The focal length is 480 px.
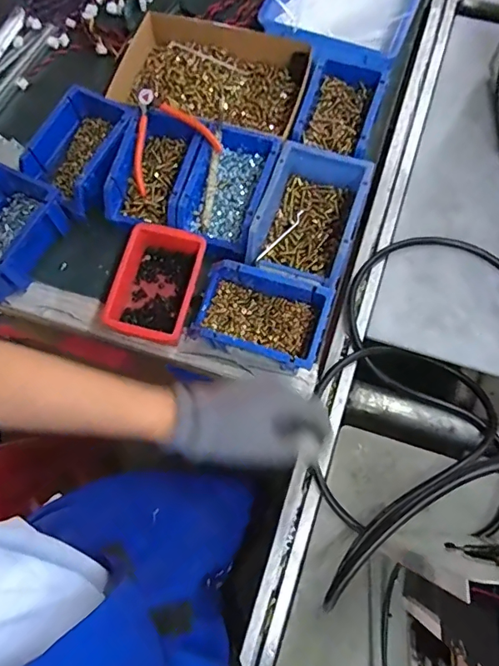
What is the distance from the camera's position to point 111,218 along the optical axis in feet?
2.152

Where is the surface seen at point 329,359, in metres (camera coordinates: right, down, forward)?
(0.110, 0.038, 0.648)

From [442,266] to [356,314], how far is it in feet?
0.468

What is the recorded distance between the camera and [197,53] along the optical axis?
0.744 meters

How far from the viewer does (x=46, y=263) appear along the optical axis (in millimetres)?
670

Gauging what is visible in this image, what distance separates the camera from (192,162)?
25.20 inches

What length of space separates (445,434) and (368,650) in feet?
0.900

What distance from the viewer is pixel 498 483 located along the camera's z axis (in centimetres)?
57.5

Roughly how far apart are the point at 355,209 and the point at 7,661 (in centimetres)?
54.4

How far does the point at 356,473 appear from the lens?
1.956 ft

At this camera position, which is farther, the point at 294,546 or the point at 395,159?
the point at 395,159

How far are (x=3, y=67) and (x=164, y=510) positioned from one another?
2.367ft

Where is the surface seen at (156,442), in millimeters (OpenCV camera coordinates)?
(-75, 89, 382)

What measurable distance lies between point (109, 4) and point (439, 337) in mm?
749

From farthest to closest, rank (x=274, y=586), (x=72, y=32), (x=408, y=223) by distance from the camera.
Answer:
(x=72, y=32)
(x=408, y=223)
(x=274, y=586)

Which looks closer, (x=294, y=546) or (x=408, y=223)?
(x=294, y=546)

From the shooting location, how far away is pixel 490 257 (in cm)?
67.7

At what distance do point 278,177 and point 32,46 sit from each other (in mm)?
484

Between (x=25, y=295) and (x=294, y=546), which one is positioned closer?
(x=294, y=546)

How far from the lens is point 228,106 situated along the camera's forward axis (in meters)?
0.729

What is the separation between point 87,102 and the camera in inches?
27.05

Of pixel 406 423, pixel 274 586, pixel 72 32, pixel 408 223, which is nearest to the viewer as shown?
pixel 274 586

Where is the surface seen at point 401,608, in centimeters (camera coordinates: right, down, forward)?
(17.6, 31.7, 52.9)
